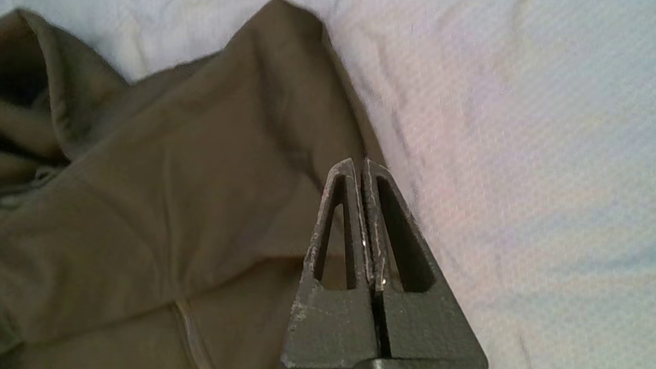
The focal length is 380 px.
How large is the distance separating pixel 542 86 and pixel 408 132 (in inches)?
4.73

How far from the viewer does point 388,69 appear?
0.353 metres

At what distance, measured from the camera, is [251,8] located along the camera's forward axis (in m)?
0.387

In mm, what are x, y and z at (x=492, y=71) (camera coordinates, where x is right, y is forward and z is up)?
(146, 332, 100)

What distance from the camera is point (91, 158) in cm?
34.0

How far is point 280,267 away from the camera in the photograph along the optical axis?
368mm

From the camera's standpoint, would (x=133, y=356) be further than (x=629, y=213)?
Yes

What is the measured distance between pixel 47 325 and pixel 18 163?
0.171 metres

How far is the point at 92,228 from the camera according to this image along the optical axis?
1.195 ft

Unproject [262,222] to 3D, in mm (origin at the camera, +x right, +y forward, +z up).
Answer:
(-61, 348, -35)

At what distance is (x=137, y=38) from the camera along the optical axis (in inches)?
16.57

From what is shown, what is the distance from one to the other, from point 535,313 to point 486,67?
0.720 ft

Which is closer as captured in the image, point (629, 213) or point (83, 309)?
point (629, 213)

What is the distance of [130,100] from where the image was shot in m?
0.369

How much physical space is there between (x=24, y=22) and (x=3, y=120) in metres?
0.104

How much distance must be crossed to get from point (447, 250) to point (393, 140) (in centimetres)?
11.3

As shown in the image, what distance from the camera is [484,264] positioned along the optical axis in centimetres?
33.7

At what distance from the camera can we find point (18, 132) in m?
0.387

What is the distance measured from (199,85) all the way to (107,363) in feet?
0.989

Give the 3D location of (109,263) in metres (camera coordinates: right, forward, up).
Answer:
(-0.220, 0.376, -0.079)
